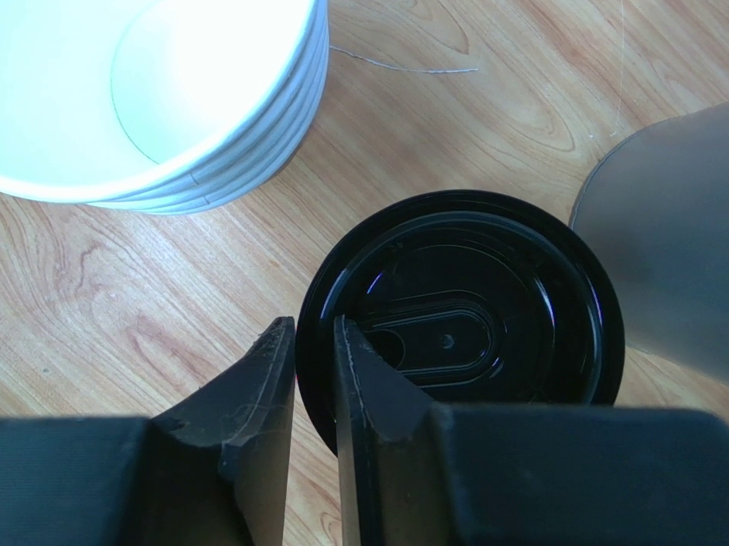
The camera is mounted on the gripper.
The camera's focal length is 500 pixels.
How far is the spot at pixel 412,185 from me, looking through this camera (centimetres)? 22.5 centimetres
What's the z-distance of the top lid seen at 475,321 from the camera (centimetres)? 15.7 centimetres
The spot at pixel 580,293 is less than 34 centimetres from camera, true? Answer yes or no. Yes
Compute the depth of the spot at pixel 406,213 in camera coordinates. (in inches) 5.6 inches
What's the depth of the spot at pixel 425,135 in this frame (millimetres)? 224 millimetres
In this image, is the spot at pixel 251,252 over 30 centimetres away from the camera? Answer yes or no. No
